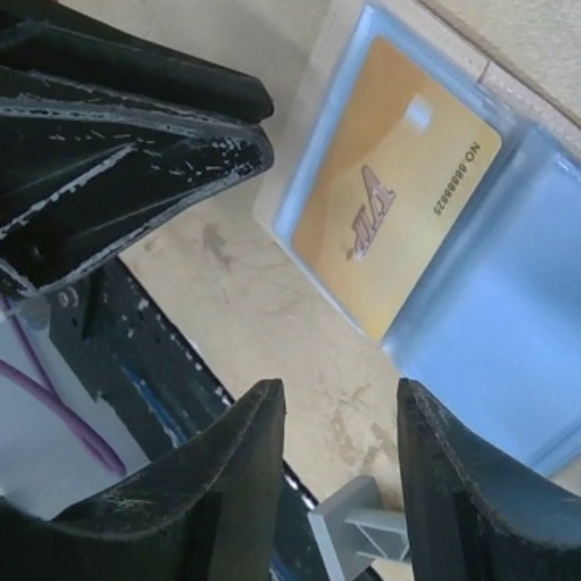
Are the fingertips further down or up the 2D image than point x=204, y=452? Up
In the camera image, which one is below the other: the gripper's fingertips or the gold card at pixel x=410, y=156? The gripper's fingertips
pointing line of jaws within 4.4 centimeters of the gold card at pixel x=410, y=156 Yes
